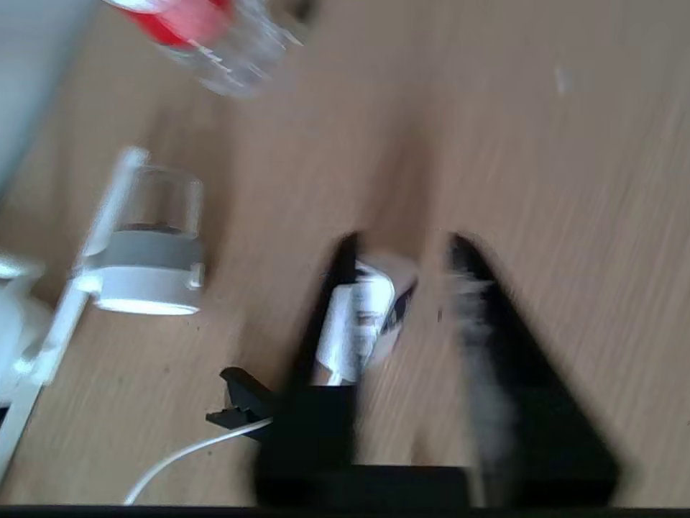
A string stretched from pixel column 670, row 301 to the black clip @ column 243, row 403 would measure 24.3 cm.
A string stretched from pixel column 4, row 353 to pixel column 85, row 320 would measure 5.3 cm.
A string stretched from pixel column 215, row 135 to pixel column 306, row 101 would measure 7.2 cm.
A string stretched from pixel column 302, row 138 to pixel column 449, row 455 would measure 21.4 cm.
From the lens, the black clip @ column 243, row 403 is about 28.8 cm away.
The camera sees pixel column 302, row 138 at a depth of 31.2 cm.
